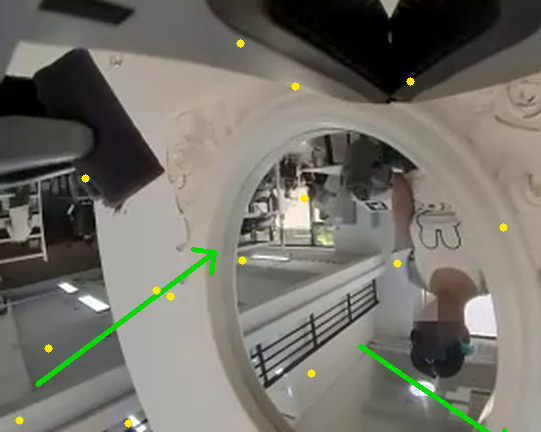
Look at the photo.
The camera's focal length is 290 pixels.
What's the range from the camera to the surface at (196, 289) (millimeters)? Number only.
539

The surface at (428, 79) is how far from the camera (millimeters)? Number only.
80

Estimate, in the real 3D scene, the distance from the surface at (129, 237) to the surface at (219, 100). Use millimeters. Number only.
514

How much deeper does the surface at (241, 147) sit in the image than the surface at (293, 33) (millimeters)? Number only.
364

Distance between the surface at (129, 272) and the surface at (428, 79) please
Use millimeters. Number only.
941

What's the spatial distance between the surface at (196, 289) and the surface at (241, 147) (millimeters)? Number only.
267

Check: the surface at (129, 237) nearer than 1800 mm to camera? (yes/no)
Yes.

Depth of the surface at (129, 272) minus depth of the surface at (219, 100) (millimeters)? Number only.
391

